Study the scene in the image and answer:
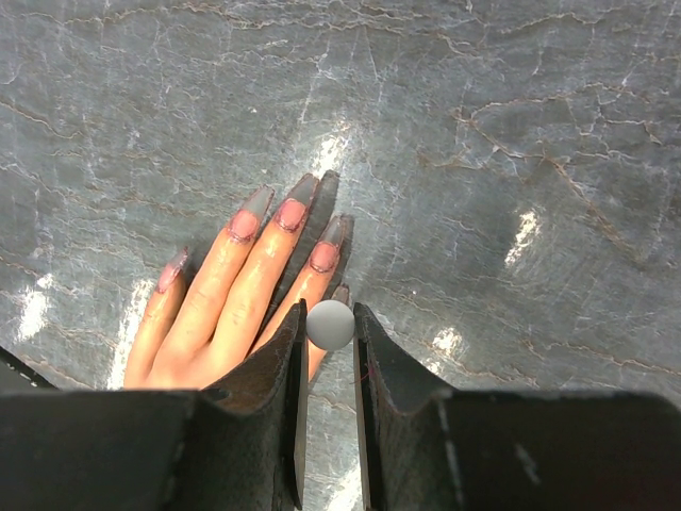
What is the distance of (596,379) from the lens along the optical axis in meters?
0.16

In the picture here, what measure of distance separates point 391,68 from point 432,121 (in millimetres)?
26

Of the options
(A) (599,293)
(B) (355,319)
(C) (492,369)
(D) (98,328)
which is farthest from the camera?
(D) (98,328)

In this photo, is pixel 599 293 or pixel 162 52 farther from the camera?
pixel 162 52

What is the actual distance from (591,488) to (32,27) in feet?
0.90

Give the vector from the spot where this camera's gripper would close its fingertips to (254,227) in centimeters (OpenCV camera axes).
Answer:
(-3.0, -3.2, 1.3)

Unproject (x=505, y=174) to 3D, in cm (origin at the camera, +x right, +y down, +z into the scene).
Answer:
(6.2, -3.1, 15.3)

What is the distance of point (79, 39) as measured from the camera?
19.7 centimetres

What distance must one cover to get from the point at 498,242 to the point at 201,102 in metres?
0.14

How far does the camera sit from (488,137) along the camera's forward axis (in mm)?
152

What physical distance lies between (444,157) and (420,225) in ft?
0.09

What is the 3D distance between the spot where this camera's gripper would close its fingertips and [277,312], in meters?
0.04

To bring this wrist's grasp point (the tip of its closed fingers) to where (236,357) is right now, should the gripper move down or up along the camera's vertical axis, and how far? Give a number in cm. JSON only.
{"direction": "down", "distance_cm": 2.4}

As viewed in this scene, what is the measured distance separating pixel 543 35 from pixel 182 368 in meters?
0.19

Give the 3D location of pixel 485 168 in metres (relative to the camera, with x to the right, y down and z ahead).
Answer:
(0.055, -0.033, 0.155)

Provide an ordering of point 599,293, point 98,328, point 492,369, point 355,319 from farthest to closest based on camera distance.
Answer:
point 98,328 → point 492,369 → point 599,293 → point 355,319

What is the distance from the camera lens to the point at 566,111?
14.2 centimetres

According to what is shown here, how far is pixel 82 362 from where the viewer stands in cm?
25.4

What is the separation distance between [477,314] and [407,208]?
0.05 meters

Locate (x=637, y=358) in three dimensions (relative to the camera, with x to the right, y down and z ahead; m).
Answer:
(0.113, 0.038, 0.155)

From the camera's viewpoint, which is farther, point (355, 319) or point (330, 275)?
point (330, 275)

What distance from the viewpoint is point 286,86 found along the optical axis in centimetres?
17.1

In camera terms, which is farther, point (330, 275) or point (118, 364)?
point (118, 364)

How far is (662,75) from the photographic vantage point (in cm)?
13.2

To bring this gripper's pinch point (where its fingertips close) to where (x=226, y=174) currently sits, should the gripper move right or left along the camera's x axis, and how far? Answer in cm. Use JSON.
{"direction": "left", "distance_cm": 4.9}

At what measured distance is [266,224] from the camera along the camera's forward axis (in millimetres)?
184

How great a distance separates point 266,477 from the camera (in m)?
0.07
